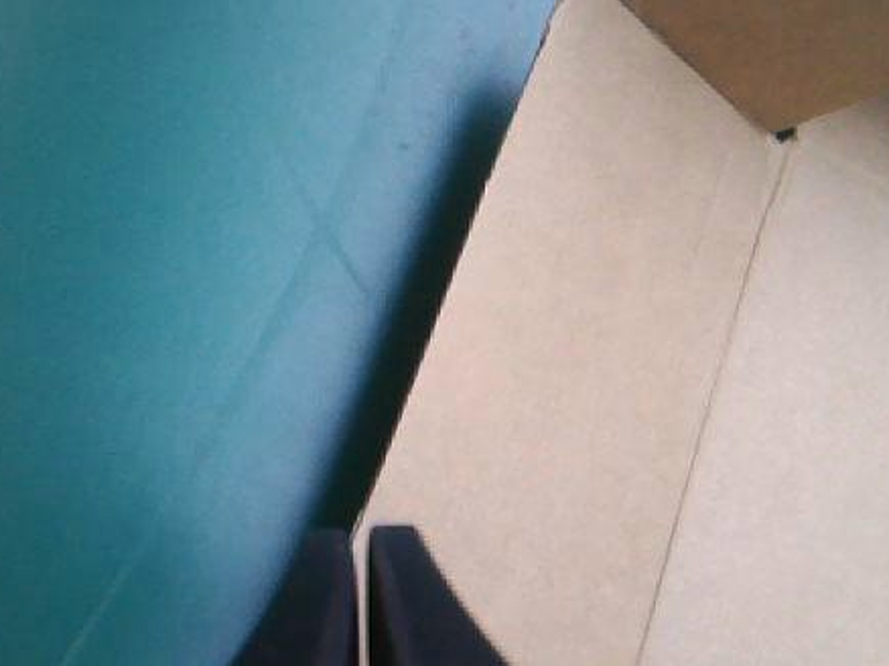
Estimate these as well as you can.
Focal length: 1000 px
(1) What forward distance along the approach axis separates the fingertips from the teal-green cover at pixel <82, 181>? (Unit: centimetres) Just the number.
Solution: 16.7
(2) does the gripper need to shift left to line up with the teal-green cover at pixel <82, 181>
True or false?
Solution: True
